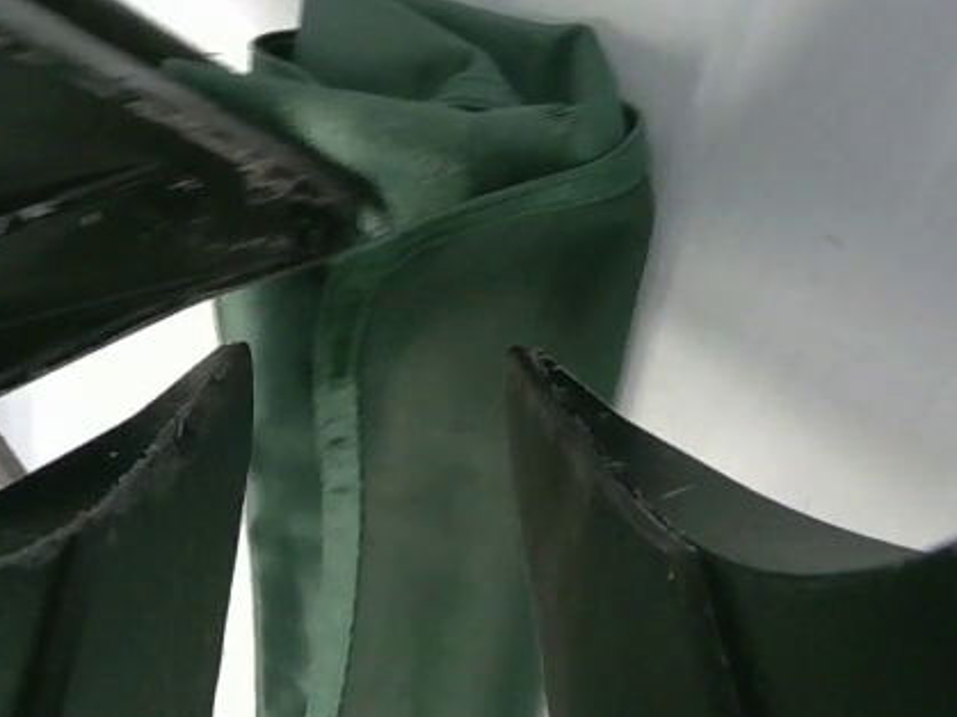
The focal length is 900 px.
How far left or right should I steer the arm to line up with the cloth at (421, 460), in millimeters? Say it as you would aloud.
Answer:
Right: nine millimetres.
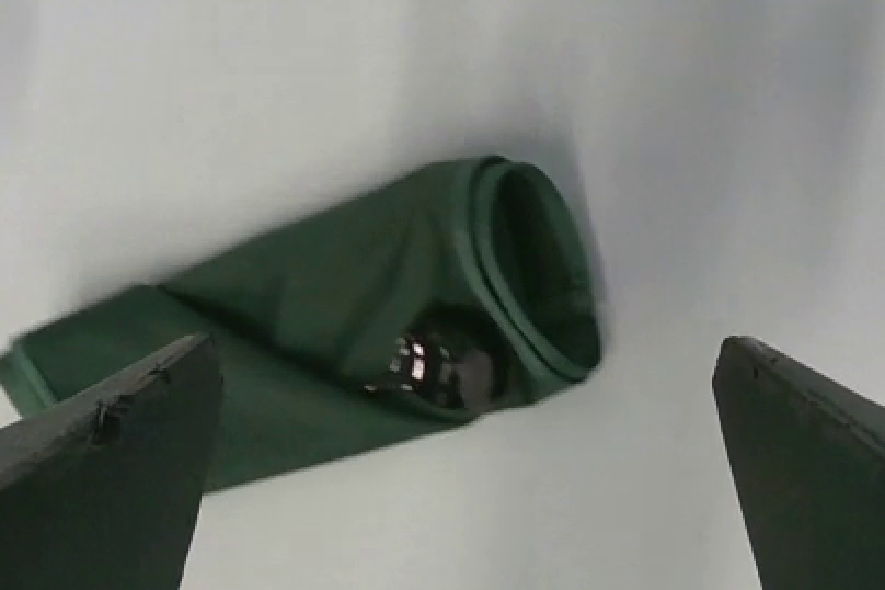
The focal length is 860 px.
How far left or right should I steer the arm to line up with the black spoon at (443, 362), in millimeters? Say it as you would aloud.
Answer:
Left: nine millimetres.
